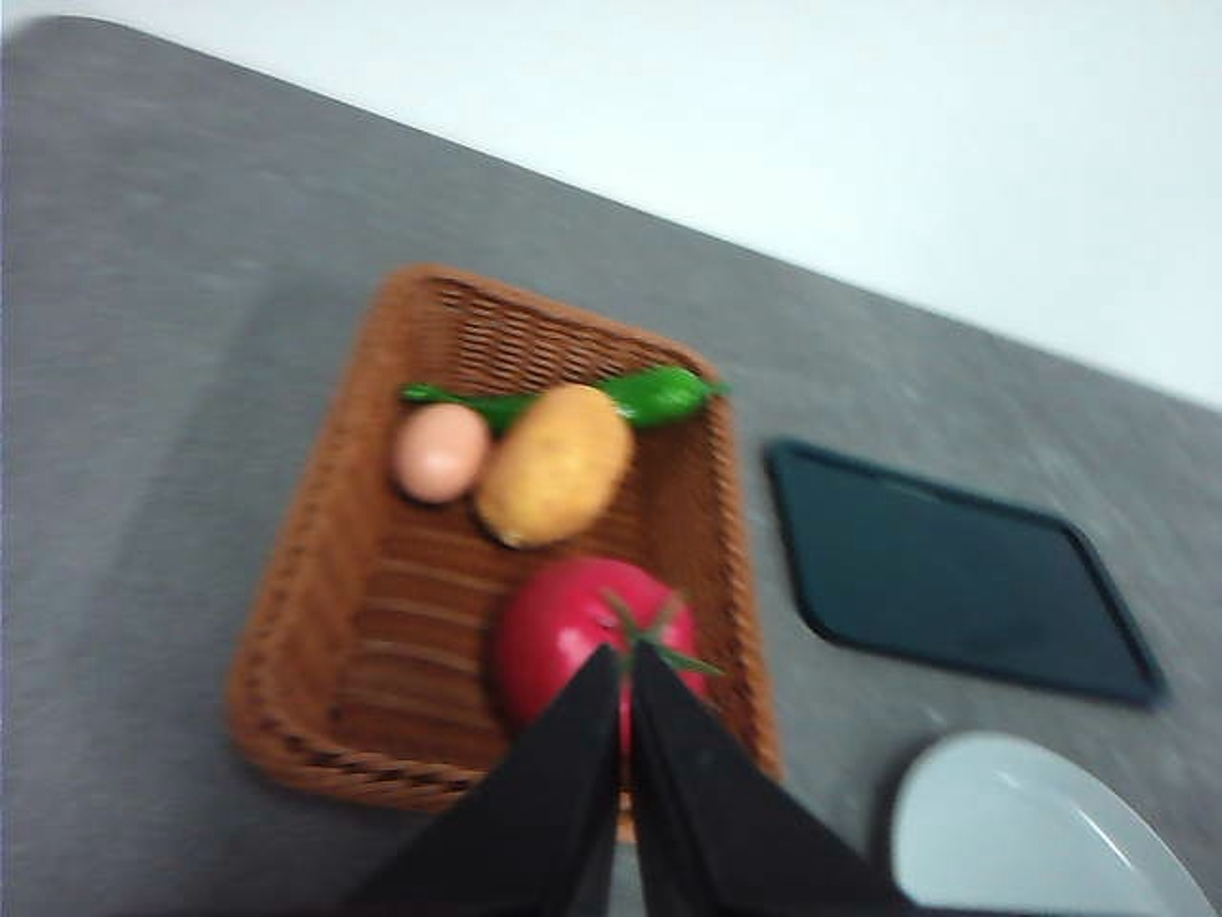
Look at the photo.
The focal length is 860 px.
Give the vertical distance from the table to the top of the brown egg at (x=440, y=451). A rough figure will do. 54 mm
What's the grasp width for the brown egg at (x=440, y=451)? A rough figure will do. 41 mm
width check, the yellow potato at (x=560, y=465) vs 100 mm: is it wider no
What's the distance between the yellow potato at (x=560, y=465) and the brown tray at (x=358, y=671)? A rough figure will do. 120 mm
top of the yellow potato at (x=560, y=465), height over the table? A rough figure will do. 79 mm
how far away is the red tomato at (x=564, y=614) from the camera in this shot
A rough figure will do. 320 mm
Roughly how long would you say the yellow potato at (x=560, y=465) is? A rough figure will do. 88 mm
